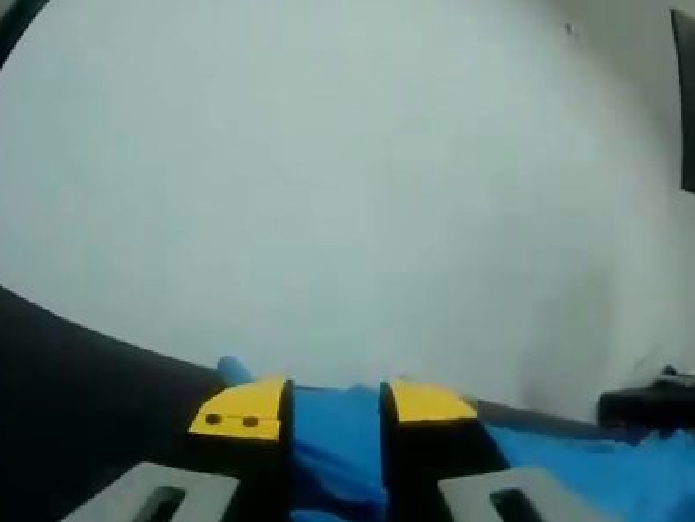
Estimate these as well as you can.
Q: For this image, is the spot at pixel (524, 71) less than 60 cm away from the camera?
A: no
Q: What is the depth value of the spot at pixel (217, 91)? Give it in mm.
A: Depth: 595 mm.
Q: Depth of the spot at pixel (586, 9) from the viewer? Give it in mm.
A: 1200 mm, roughly.
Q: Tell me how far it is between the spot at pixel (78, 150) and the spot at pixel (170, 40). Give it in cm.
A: Roughly 27.6 cm in a straight line.
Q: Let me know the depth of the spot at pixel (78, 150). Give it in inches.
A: Somewhere near 19.0 in.
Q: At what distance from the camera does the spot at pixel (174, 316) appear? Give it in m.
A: About 0.551 m.
